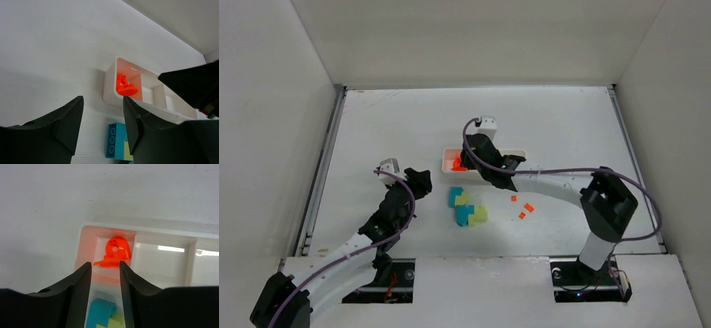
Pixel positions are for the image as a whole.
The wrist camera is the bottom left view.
### Please report the left/right offset of the orange-red lego seen at (115, 253) from the gripper. Tell me briefly.
Approximately 0.6 inches to the right.

### Give the along-axis distance from the fingertip plane to the tray seen at (164, 230). Tell me briefly.
2.1 inches ahead.

### Relative to my fingertips, how far to the side is the tray seen at (164, 230)? Tell me briefly.
From here, 3.1 inches to the right.

